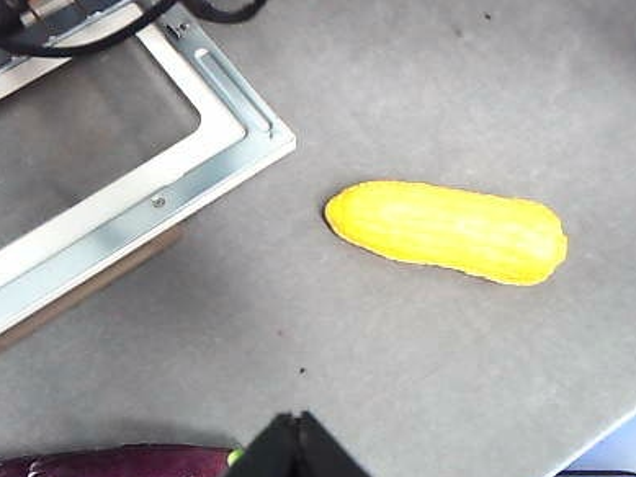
the spot at pixel (522, 384)/the grey table at pixel (543, 74) farther from lens: the grey table at pixel (543, 74)
distance camera to the spot at pixel (501, 221): 417 millimeters
3D dist the spot at pixel (522, 384) to the grey table at pixel (543, 74): 212 millimeters
distance from camera to the spot at pixel (89, 80): 501 millimeters
the spot at pixel (525, 404)/the spot at pixel (311, 54) closer to camera: the spot at pixel (525, 404)
range the spot at pixel (201, 371) to the spot at pixel (311, 54): 228 millimeters
